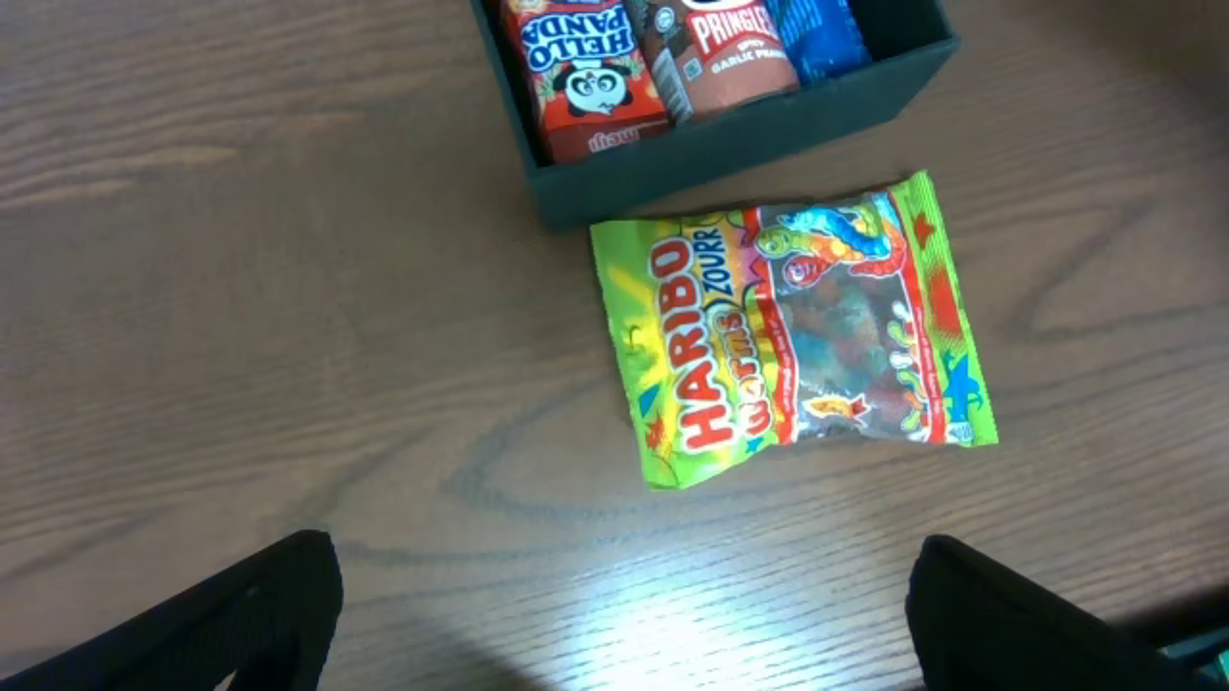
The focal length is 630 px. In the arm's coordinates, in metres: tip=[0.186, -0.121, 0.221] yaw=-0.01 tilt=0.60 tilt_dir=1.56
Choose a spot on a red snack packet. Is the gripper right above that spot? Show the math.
Red snack packet: at (600, 106)
Spot straight below the gripper: (615, 474)
Gap right in the image ≈ -0.010 m
Gap up in the image ≈ 0.175 m
Image right, in the arm's axes = (cos(yaw), sin(yaw)) = (cos(-0.01), sin(-0.01)) = (1.000, -0.010)
Image up, in the arm's axes = (-sin(yaw), cos(yaw)) = (0.010, 1.000)
Move = gap right × image right + gap up × image up = -0.010 × (1.000, -0.010) + 0.175 × (0.010, 1.000) = (-0.008, 0.175) m
Goal = tip + move = (0.186, -0.121) + (-0.008, 0.175) = (0.178, 0.054) m
Length of the move = √((-0.008)² + 0.175²) = 0.175 m
Lined up (within 0.02 m)? 0.175 ≥ 0.02, so no
